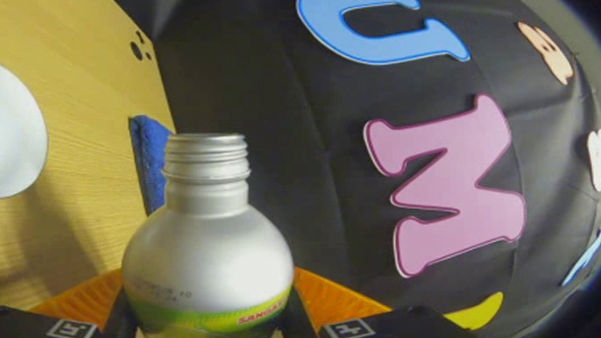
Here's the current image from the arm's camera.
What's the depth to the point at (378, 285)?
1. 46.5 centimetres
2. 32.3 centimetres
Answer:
1
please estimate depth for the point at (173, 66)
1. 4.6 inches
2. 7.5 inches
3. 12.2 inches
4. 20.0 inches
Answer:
4
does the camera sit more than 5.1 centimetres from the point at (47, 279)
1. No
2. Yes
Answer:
2
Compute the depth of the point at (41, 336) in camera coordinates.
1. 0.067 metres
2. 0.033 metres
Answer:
2
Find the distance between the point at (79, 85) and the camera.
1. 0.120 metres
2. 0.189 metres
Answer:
2
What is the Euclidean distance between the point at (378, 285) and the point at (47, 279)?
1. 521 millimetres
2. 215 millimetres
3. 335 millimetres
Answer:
1
